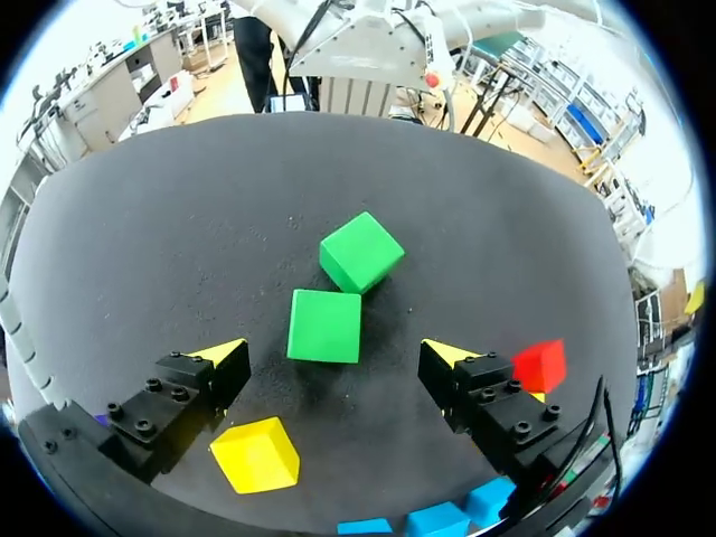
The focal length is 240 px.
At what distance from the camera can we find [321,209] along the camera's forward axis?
0.152 metres

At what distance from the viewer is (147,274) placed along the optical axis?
0.120 metres

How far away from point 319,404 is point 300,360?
0.026 meters

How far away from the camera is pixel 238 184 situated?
0.505 feet

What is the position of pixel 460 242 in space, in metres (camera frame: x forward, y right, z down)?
(0.156, 0.086, -0.013)

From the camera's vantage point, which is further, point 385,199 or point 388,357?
point 385,199

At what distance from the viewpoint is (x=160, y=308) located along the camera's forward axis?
0.114 metres

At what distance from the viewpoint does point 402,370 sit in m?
0.118

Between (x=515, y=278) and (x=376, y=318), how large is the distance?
121 mm

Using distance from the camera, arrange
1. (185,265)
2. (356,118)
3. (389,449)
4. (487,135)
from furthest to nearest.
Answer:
(487,135) → (356,118) → (185,265) → (389,449)

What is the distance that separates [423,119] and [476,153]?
1.625m

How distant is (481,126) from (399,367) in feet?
4.739

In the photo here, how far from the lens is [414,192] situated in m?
0.168

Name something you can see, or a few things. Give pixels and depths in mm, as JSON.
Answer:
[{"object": "yellow cube", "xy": [257, 454], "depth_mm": 69}, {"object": "green cube", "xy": [324, 327], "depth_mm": 95}]

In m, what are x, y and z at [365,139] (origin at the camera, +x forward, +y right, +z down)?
(0.186, 0.020, -0.105)

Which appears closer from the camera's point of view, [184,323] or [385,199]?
[184,323]

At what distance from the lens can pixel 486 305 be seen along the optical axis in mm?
139

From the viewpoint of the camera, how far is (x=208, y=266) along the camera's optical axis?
12.9 centimetres
